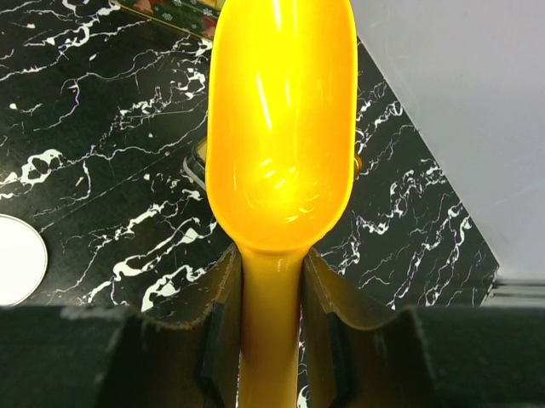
Q: How far away from the viewer does the spot at pixel [505, 140] sit?
A: 518 mm
Q: Need to know the nearer one: the spot at pixel [297, 66] or the spot at pixel [322, 339].
A: The spot at pixel [322, 339]
Q: What's the z-distance of the spot at pixel [499, 95] from the camera?
A: 488 mm
Q: Report the depth value at the spot at pixel [104, 195].
A: 341 mm
Q: Find the depth of the spot at pixel [97, 116].
A: 352 mm
Q: Give me the range from the camera to the spot at pixel [273, 213].
A: 131 mm
Q: What is the direct line distance between the spot at pixel [505, 140] and the spot at pixel [297, 66]?
A: 524 mm
Q: Distance of the spot at pixel [273, 213] relative to the spot at pixel [499, 95]?
A: 516 mm
